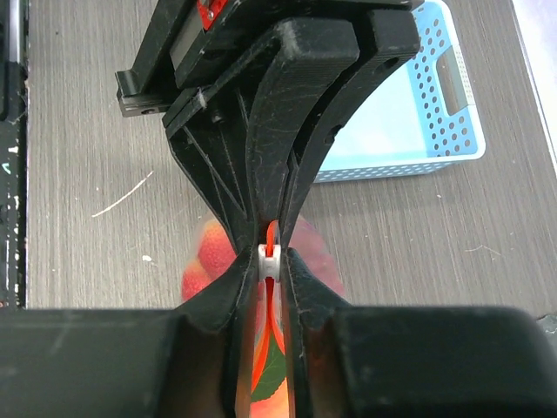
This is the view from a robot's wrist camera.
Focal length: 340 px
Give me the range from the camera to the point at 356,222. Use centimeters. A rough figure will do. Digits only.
42
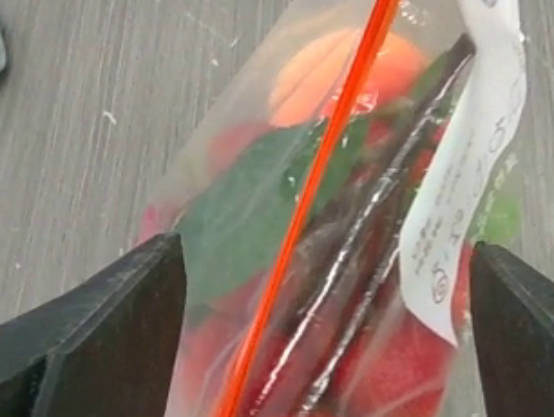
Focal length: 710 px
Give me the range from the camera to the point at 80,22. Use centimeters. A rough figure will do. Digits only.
48
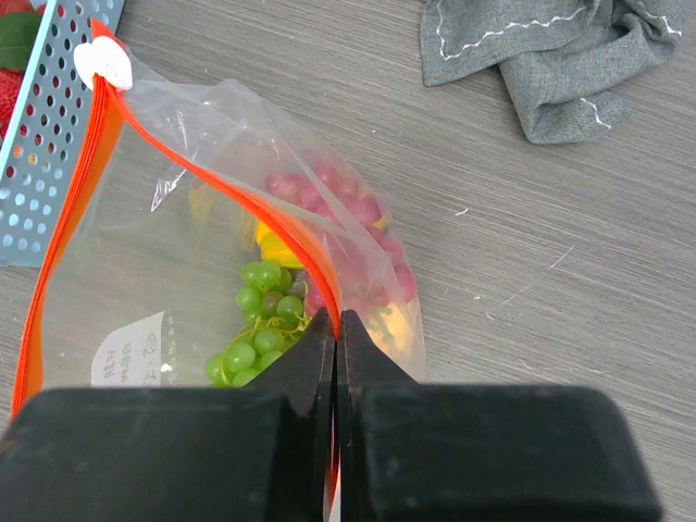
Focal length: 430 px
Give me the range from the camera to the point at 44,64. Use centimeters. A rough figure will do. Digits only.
28
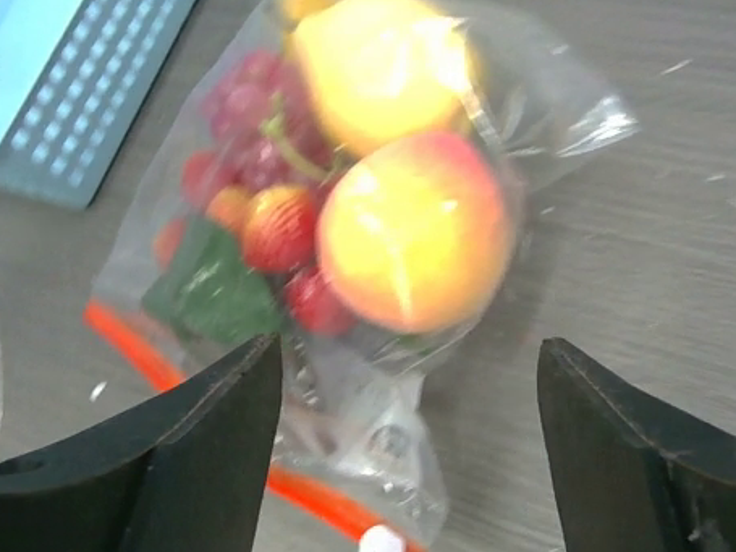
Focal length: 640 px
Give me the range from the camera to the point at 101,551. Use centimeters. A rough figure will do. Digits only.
7
